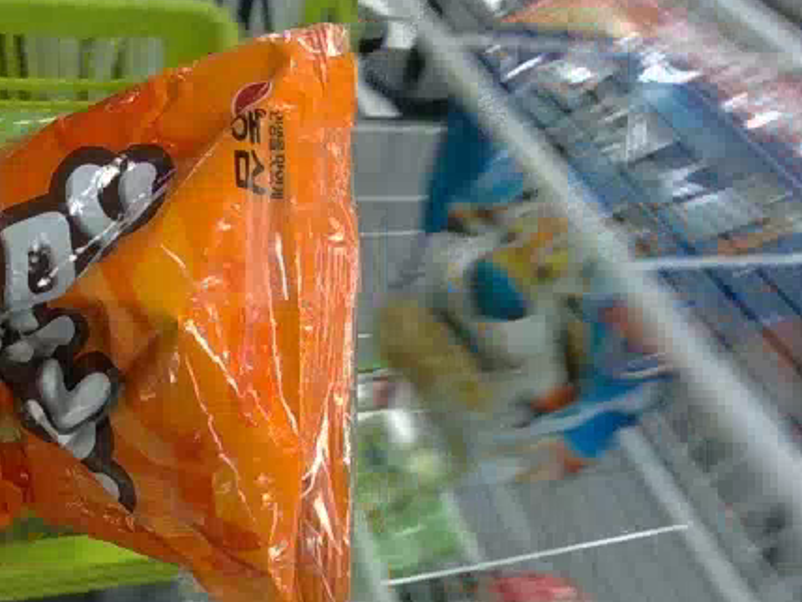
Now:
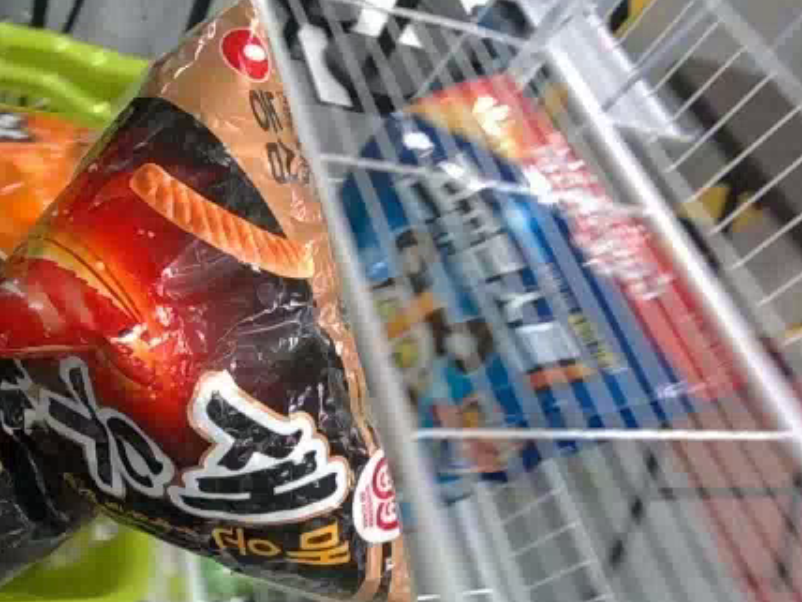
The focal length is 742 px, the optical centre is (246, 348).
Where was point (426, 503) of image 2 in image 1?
[674, 328]
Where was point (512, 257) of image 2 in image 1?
[659, 135]
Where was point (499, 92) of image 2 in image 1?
out of view
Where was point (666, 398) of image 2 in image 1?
out of view
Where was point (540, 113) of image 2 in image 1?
out of view
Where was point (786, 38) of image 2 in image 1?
out of view
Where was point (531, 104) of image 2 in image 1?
out of view
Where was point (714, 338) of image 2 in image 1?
out of view
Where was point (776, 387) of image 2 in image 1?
out of view
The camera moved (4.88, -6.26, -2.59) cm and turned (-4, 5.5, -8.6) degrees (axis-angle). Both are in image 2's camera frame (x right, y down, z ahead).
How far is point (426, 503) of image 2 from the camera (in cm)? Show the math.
Match in image 1: (674, 328)
Lens distortion: small
Without the rotation = (674, 328) rotated by (4, -5.5, 8.6) degrees = (587, 335)
Disparity in y = 335 - 503 = -168 px
Pixels from centre = 335 - 348 = -13 px
Depth = (focal length × move down - pixels from centre × move ahead) / disparity = (742 × (-6.26) - (-13) × (-2.59)) / (-168) = (-4644.92 - 33.67) / (-168) = -4678.59 / (-168) = 27.8 cm
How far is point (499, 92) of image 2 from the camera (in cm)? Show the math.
Match in image 1: out of view, so can't triangulate
Estimated depth ≈ 52.6 cm
